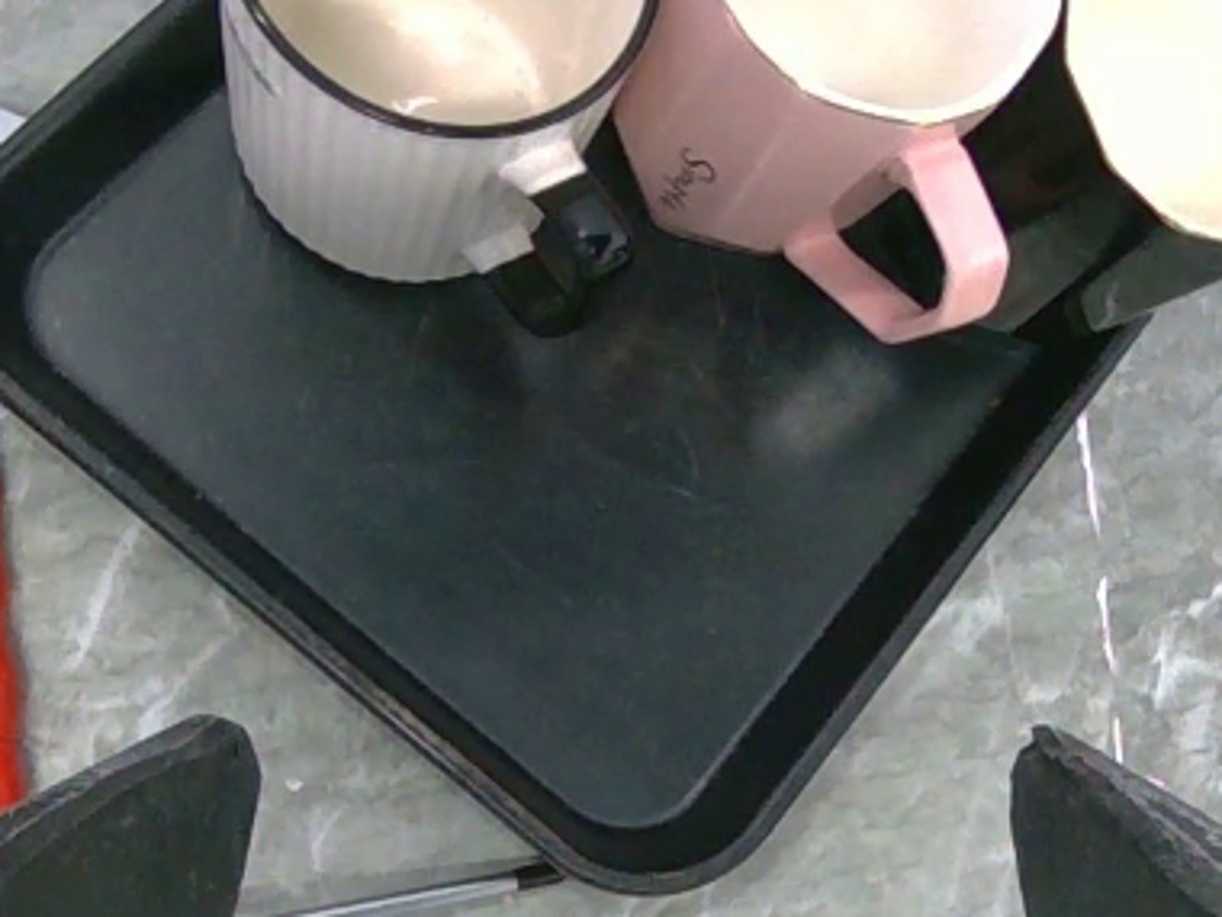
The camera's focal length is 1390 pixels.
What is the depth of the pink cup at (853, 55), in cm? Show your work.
Real size ≈ 7.4 cm
Edges: (658, 15), (1010, 88)
Apparent size = √((1010 − 658)² + (88 − 15)²) = 359 px
Distance = focal length × real size ÷ apparent size = 1390 × 7.4 ÷ 359 = 28.7 cm
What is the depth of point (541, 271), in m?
0.31
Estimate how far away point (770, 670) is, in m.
0.37
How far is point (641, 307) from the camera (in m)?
0.38
